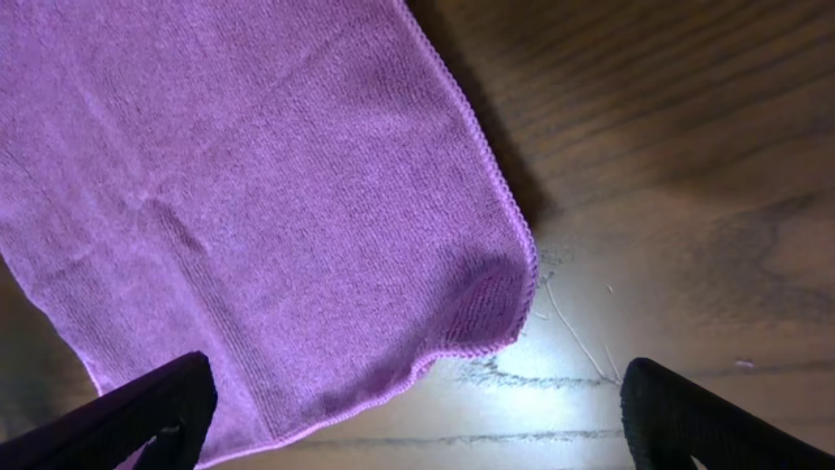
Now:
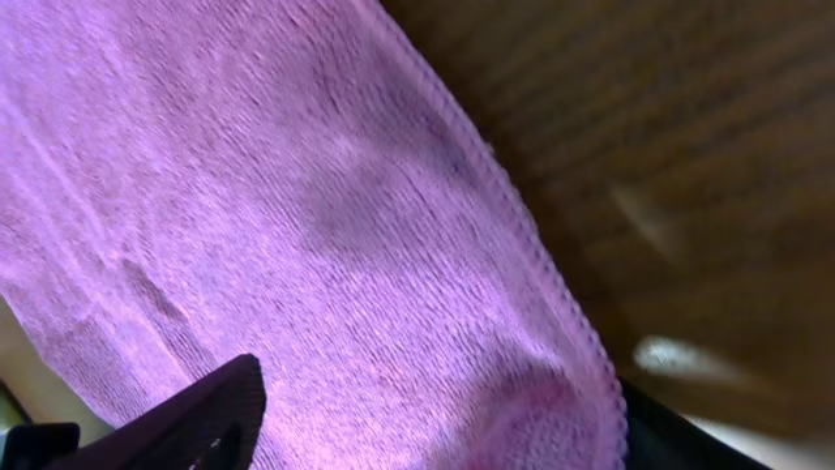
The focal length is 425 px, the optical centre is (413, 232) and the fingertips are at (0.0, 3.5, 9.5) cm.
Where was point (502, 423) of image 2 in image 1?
[456, 304]
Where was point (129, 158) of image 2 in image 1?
[193, 116]
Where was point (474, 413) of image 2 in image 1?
[441, 303]
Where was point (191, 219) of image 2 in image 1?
[241, 166]
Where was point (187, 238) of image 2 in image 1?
[231, 181]
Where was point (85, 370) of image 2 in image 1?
[74, 306]
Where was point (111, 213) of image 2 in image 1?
[157, 159]
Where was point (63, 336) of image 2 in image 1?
[53, 274]
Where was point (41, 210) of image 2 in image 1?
[65, 155]
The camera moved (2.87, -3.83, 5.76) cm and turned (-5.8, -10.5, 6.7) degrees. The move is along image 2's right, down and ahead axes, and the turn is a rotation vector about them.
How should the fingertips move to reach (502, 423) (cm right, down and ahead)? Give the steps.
In image 1: (456, 304)
Lens distortion: small
With the camera's turn undone = (456, 304) rotated by (5.8, 10.5, -6.7) degrees = (542, 252)
Shift in y = 252 - 423 = -171 px
Pixels from centre = 252 - 232 = 20 px
Depth = (focal length × move down - pixels from centre × move ahead) / shift = (425 × (-3.83) - 20 × 5.76) / (-171) = (-1627.75 - 115.2) / (-171) = -1742.95 / (-171) = 10.2 cm
Right of the camera = (x - centre x) × depth / focal length = (502 - 413) × 10.2 / 425 = 2.1 cm
Down from the camera = (y - centre y) × depth / focal length = (423 - 232) × 10.2 / 425 = 4.6 cm
Offset = (right, down, depth) - fingertips = (2.1, 4.6, 10.2) - (0.0, 3.5, 9.5) = (2.1, 1.1, 0.7) cm
Between the fingers? maybe
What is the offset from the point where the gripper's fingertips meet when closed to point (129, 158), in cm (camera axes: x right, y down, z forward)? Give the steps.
In image 1: (193, 116)
Lens distortion: small
With the camera's turn undone = (193, 116) rotated by (5.8, 10.5, -6.7) degrees = (266, 100)
Shift in x = 266 - 129 = 137 px
Pixels from centre = 266 - 413 = -147 px
Depth = (focal length × move right - pixels from centre × move ahead) / shift = (425 × 2.87 - (-147) × 5.76) / 137 = (1219.75 - (-846.72)) / 137 = 2066.47 / 137 = 15.1 cm
Right of the camera = (x - centre x) × depth / focal length = (129 - 413) × 15.1 / 425 = -10.1 cm
Down from the camera = (y - centre y) × depth / focal length = (158 - 232) × 15.1 / 425 = -2.6 cm
Offset = (right, down, depth) - fingertips = (-10.1, -2.6, 15.1) - (0.0, 3.5, 9.5) = (-10.1, -6.1, 5.6) cm
Between the fingers? no
